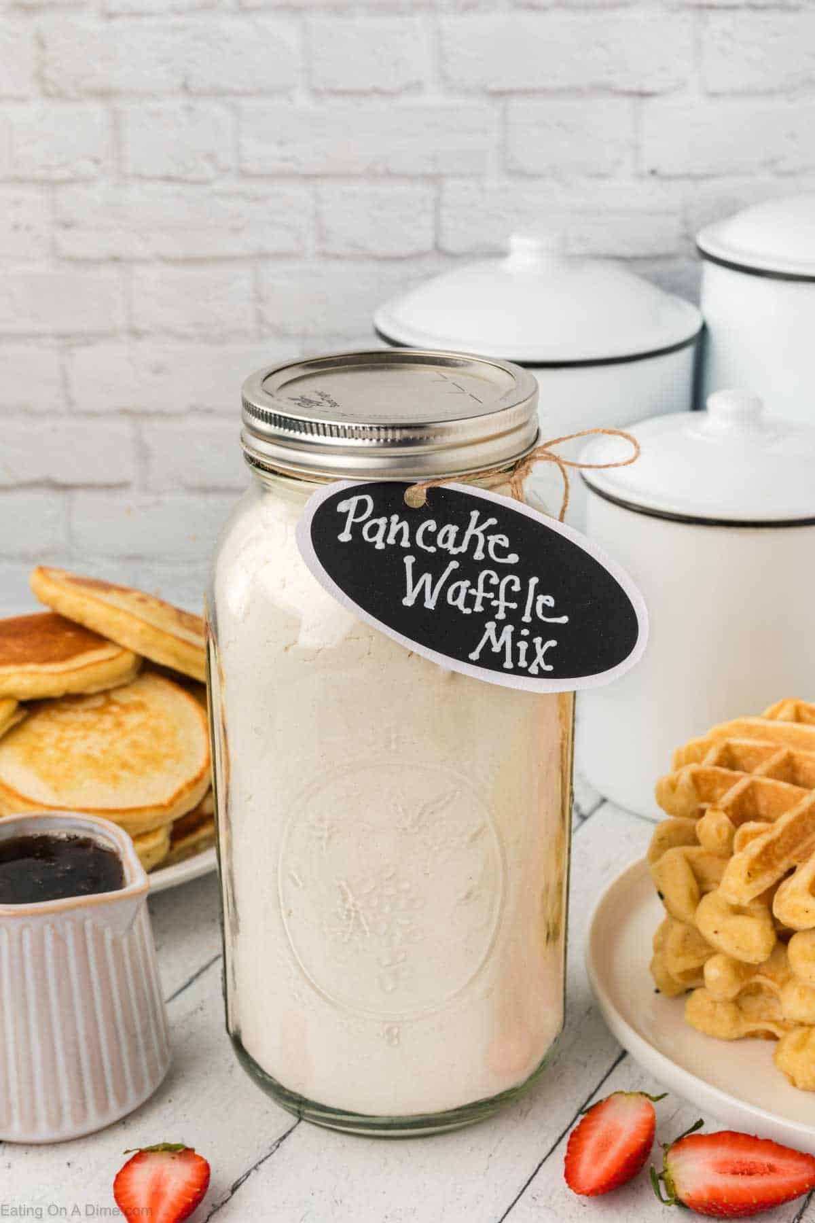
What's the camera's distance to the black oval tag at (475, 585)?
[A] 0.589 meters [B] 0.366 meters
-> A
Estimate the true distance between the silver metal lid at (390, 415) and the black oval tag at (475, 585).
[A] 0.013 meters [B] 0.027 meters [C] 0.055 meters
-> C
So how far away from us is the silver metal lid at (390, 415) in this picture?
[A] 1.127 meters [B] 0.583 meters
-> B
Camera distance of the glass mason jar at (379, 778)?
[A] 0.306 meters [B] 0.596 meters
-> B
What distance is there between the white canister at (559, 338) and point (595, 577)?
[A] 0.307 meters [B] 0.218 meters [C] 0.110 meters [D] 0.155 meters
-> A
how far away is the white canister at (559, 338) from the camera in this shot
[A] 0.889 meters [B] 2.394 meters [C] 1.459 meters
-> A
